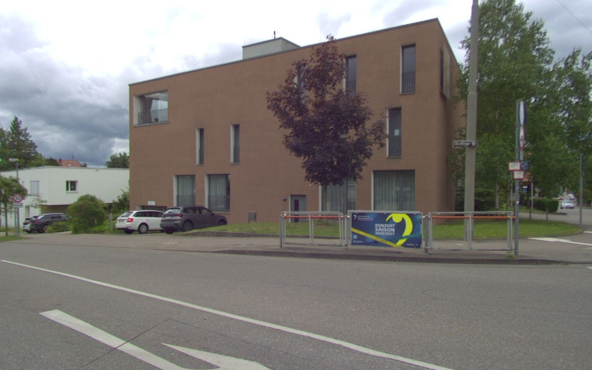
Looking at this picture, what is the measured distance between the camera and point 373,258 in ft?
32.8

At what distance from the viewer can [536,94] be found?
19.3m

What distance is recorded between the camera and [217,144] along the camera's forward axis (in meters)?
26.3

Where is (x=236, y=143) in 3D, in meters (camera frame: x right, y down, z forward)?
(-4.06, -2.76, 26.20)

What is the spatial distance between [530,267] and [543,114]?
13500 mm

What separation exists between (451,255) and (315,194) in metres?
13.2

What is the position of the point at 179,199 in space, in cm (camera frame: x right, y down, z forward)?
(-872, 104, 2852)

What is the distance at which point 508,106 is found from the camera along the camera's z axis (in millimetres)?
19772

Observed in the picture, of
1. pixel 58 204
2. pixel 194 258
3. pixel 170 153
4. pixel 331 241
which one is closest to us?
pixel 194 258

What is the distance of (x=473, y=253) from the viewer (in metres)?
10.3

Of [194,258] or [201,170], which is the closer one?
[194,258]

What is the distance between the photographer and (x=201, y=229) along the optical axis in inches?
848

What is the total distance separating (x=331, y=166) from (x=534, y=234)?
7430mm

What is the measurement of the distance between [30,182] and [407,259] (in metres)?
55.5

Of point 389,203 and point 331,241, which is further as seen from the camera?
point 389,203

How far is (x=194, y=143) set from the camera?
1076 inches

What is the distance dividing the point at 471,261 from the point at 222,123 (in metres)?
19.9

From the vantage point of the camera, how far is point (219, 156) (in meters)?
26.2

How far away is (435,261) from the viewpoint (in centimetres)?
961

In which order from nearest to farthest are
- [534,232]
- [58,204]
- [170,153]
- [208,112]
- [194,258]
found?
1. [194,258]
2. [534,232]
3. [208,112]
4. [170,153]
5. [58,204]

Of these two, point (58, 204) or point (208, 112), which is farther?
point (58, 204)

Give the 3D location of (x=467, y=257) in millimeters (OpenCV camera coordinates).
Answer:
(4094, 1690, 9610)

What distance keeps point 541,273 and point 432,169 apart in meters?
12.1
